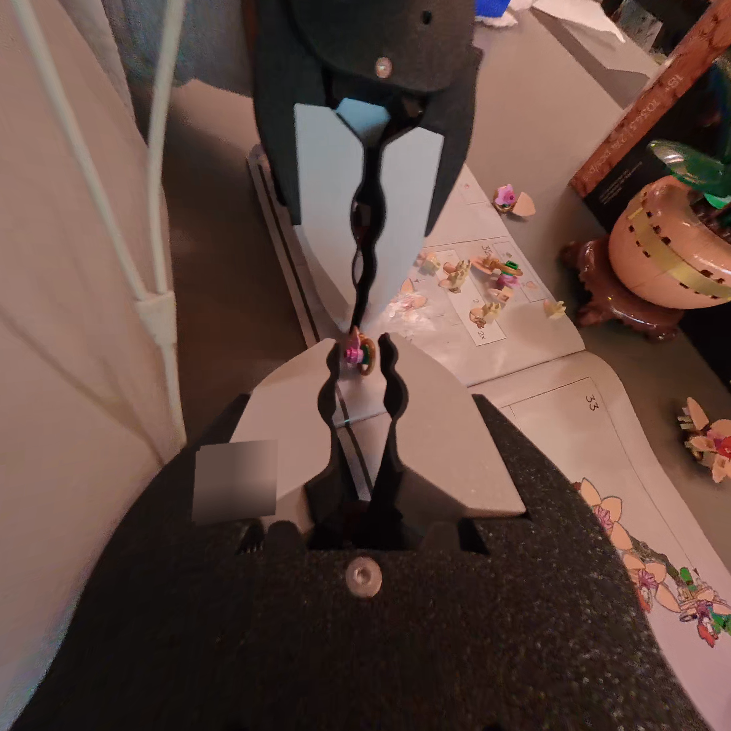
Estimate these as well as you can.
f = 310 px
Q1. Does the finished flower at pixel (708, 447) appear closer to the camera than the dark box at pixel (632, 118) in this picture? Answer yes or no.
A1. Yes.

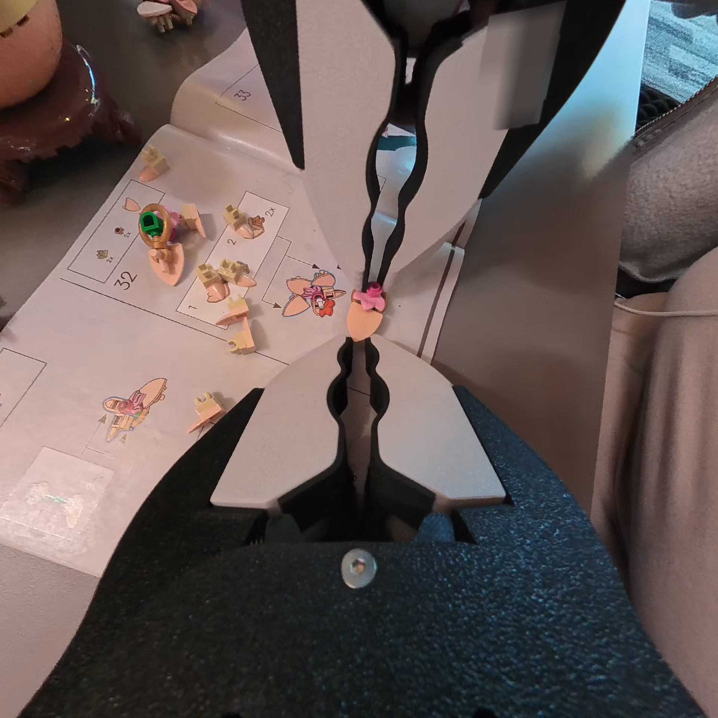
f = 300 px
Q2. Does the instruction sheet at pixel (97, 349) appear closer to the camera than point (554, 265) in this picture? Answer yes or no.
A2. Yes.

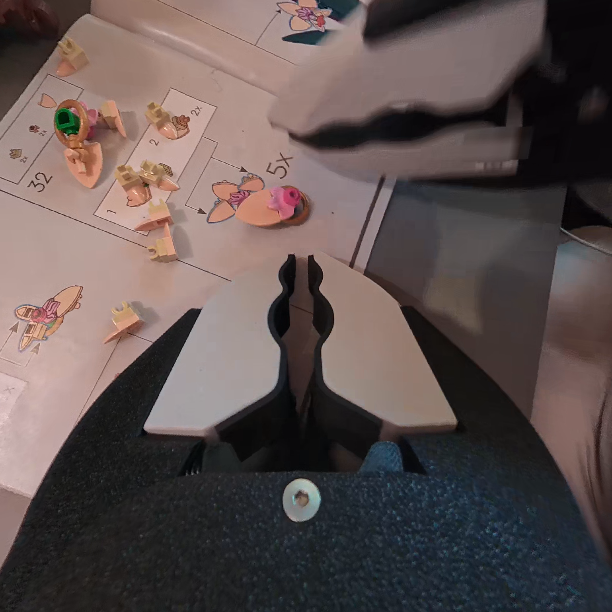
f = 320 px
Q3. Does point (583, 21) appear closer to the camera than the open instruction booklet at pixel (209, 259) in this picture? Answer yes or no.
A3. Yes.

